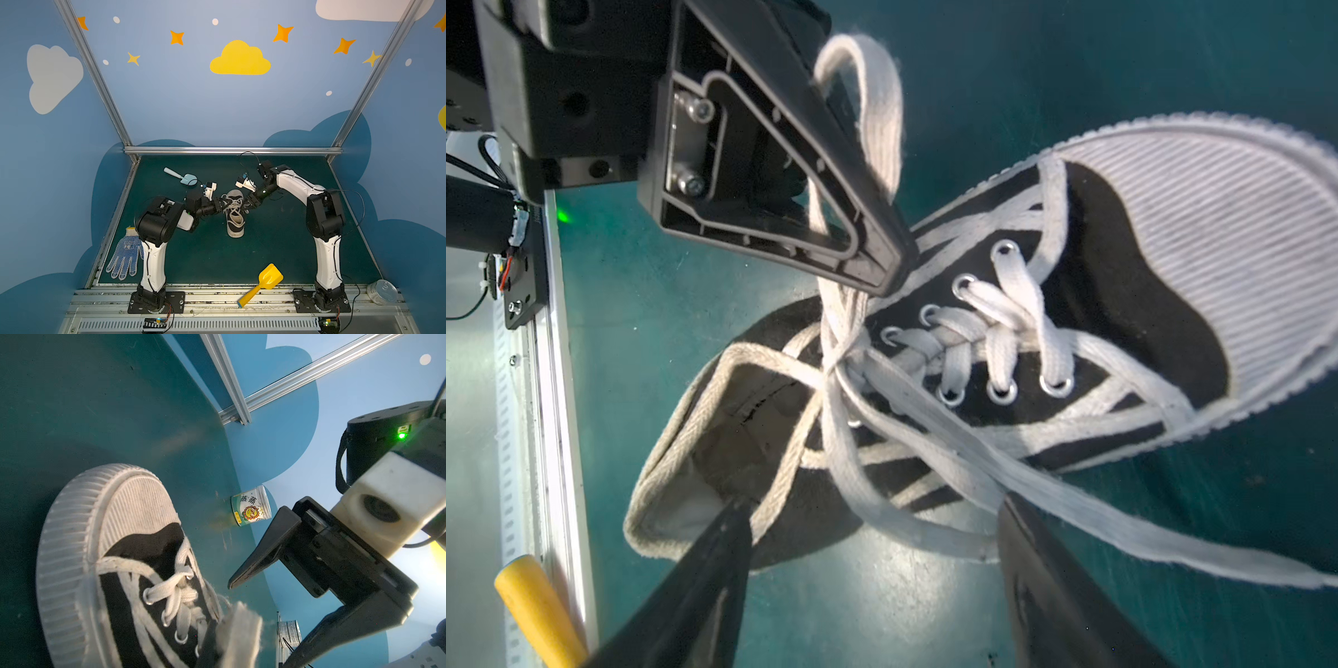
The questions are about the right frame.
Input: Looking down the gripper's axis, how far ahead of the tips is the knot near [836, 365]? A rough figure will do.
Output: 3 cm
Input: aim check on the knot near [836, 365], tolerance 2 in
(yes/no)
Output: yes
